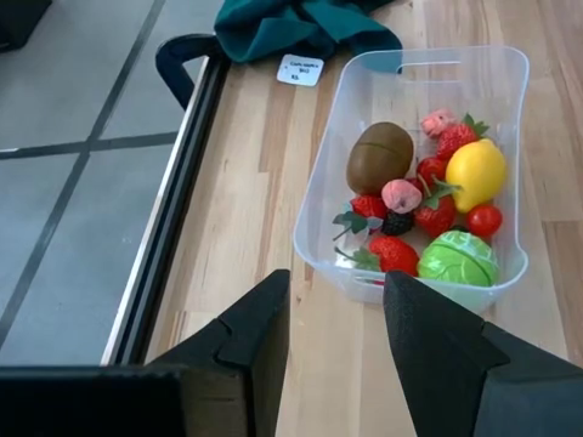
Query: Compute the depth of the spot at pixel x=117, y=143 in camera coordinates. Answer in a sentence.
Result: The camera is separated from the spot at pixel x=117, y=143 by 1.97 metres.
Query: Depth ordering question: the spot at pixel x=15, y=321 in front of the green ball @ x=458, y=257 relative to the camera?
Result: no
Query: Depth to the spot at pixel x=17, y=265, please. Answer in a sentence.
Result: The z-distance from the camera to the spot at pixel x=17, y=265 is 1.75 metres.
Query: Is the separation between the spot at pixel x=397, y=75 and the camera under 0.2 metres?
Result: no
